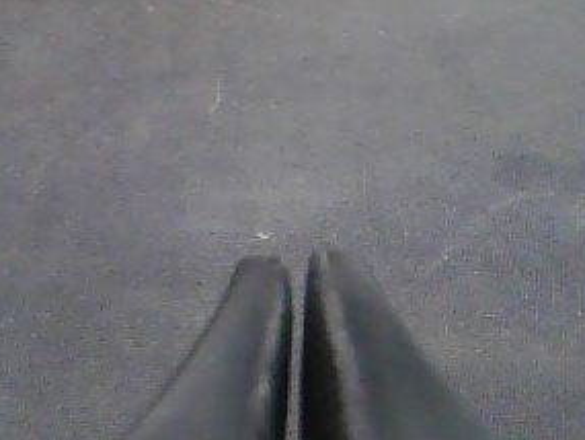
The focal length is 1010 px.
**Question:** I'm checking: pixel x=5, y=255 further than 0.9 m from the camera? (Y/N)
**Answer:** N.

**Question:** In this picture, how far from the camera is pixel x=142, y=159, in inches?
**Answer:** 22.3 in.

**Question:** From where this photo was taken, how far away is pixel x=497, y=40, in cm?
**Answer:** 73.2 cm.

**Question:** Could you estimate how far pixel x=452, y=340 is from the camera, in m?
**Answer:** 0.422 m.

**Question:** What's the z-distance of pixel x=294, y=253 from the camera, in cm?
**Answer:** 48.0 cm.

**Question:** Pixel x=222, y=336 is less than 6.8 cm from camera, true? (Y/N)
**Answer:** N.

